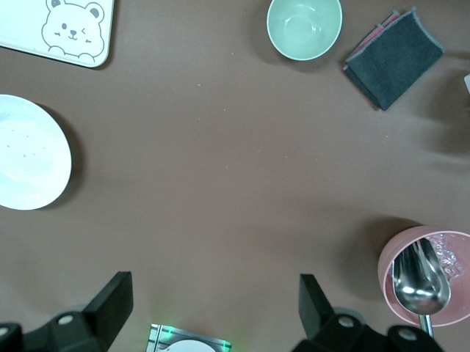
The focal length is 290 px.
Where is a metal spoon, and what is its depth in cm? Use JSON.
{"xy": [421, 287], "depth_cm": 53.8}
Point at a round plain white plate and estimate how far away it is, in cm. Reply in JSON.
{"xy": [34, 150], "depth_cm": 57.1}
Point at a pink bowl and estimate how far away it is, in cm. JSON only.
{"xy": [456, 312], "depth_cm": 55.4}
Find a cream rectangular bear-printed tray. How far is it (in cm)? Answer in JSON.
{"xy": [69, 31], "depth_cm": 51.5}
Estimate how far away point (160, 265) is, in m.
0.631
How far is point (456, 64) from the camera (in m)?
0.509
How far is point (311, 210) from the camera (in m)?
0.587
